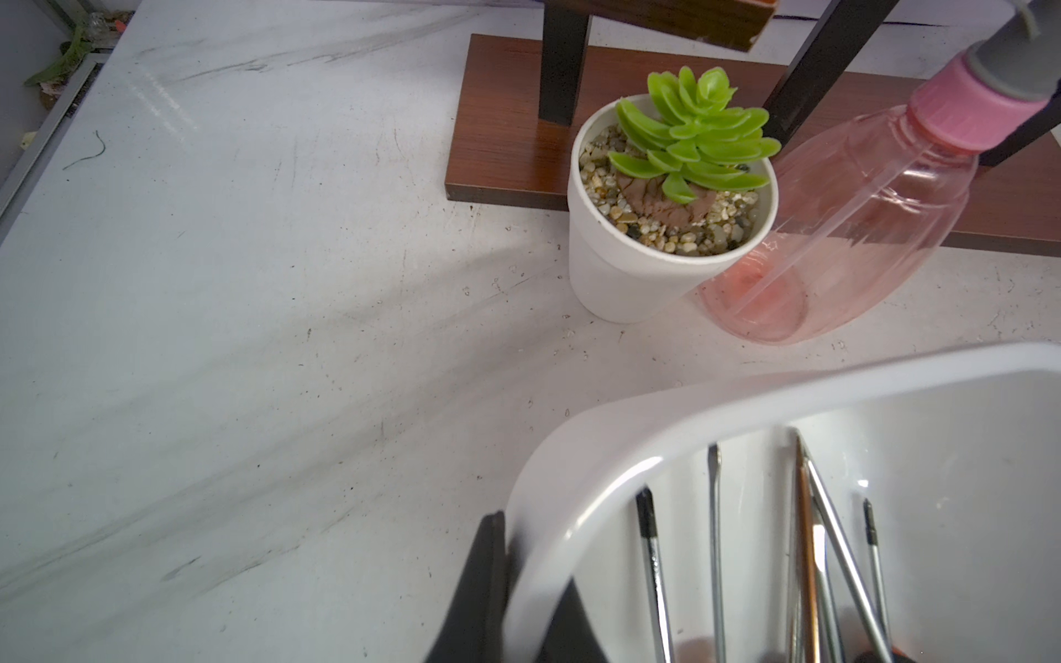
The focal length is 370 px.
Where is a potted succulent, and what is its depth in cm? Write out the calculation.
Position in the image: (672, 185)
Edge pixels: (604, 107), (719, 272)
Apparent span = sqrt((719 - 604)^2 + (272 - 107)^2) = 201 px
Physical span ≈ 9.1 cm
Distance from the camera = focal length * physical span / apparent span = 370 * 9.1 / 201 = 16.8 cm
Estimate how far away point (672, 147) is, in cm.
14.5
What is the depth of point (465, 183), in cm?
25.3
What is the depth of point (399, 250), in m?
0.25
